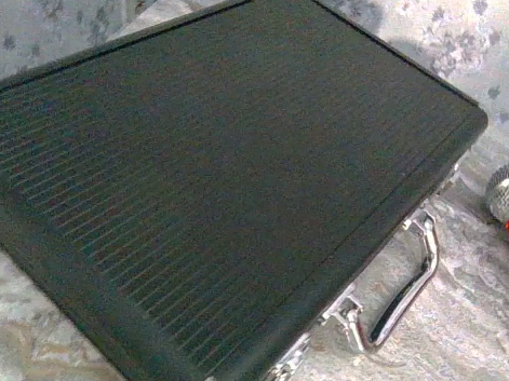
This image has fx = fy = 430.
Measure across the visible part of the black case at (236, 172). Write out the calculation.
Actual size ≈ 24.1 cm
Edge pixels: (113, 42), (389, 335)
Size in pixels = √((389 - 113)² + (335 - 42)²) = 403 px
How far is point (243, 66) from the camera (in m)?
0.269
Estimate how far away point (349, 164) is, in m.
0.240
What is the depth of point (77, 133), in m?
0.210
